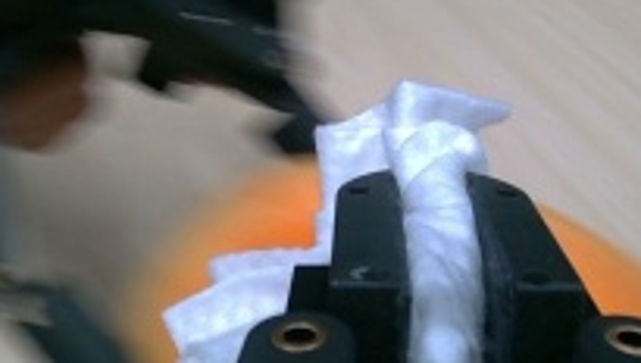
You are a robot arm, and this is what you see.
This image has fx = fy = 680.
Q: If I'm looking through this camera, how far away is the wipe @ (408,123)? Tell me briefly.
A: The wipe @ (408,123) appears at a camera distance of 0.124 m.
Q: Please verify whether the lens is less than 0.5 m from the plush @ (617,273). Return a boolean.
A: true
Q: Determine whether the spot at (379,255) or the spot at (54,98) is closer to the camera. Use a full sentence.
A: In this photo, of the spot at (379,255) and the spot at (54,98), the one closer to the camera is the spot at (379,255).
Q: Tell me the distance from the camera to the spot at (520,223). Use a full sentence.
A: Relative to the camera, the spot at (520,223) sits at a depth of 0.087 m.
